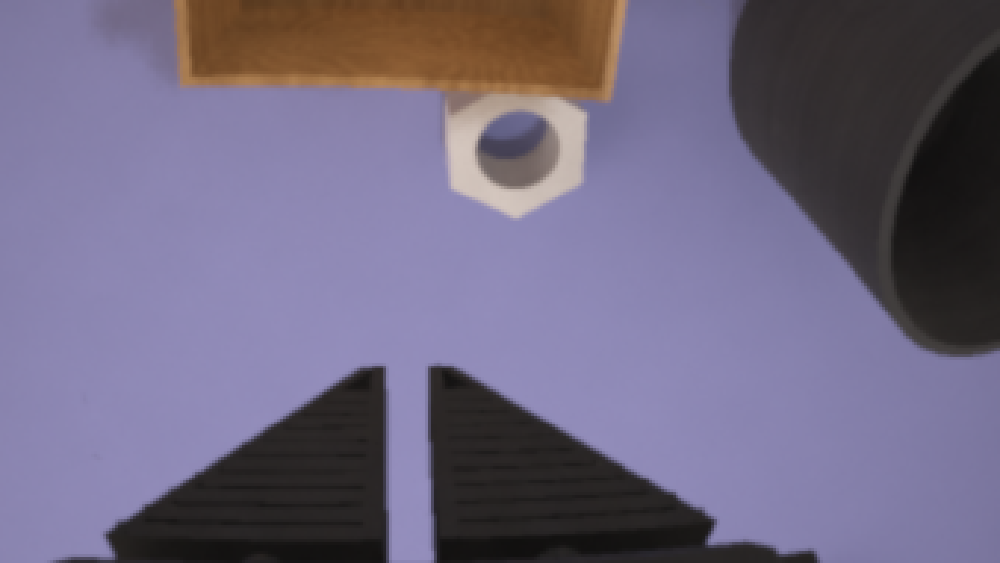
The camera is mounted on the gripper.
How far must I translate sideways so my jaws align with the point at [629, 414]?
Answer: Right: 76 mm
The mug - right of the hand or not?
Answer: Yes
Which of the nut and the point at [101, 431] is closer to the fingertips of the robot arm?
Answer: The nut
Teleop check — nudging the hand 100 mm forward, would it still be short of the point at [629, 414]?
Answer: No
Find: distance between gripper tips and the point at [45, 355].
Answer: 155 mm
Would the mug remain out ahead of the end effector after it moves 38 mm forward?
Answer: Yes
